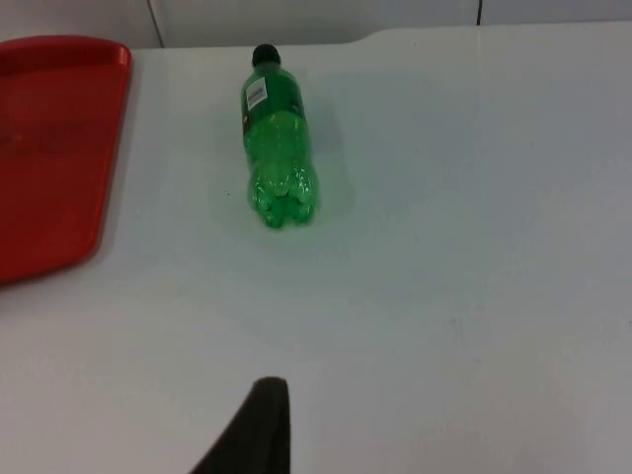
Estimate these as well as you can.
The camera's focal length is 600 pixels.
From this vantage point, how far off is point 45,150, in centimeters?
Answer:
63.9 cm.
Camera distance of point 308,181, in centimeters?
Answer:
52.0 cm.
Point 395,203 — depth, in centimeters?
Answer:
54.5 cm.
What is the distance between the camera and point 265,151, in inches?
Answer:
21.0 in.
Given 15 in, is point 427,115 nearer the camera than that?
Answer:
No.
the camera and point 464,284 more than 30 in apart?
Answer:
No.
